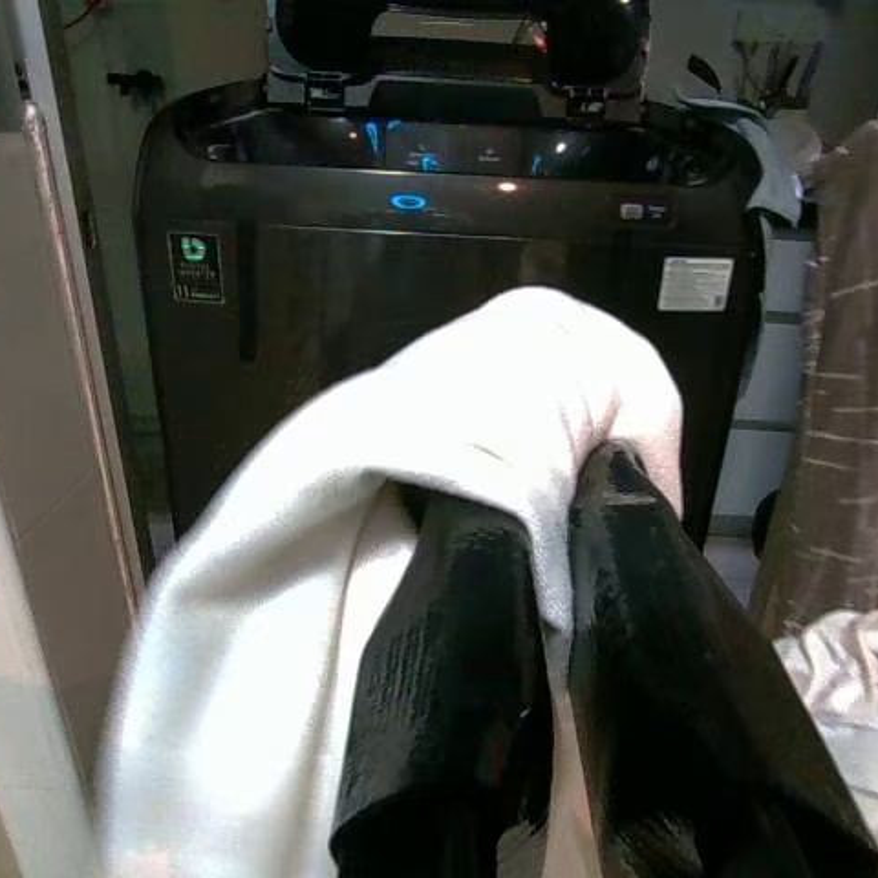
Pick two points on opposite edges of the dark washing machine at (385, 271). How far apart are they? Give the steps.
Real size: about 54.3 cm
Opposite edges: (141, 271), (761, 271)
Size in the image = 761 - 141 = 620 px
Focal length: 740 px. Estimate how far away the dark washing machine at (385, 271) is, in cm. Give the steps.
Distance = focal length * real size / size in the image = 740 * 54.3 / 620 = 64.8 cm
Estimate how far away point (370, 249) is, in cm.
61.9
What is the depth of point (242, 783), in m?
0.079
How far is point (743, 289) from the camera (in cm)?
66.8
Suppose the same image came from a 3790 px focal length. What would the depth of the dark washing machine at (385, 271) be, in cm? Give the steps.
Distance = focal length * real size / size in the image = 3790 * 54.3 / 620 = 331.9 cm
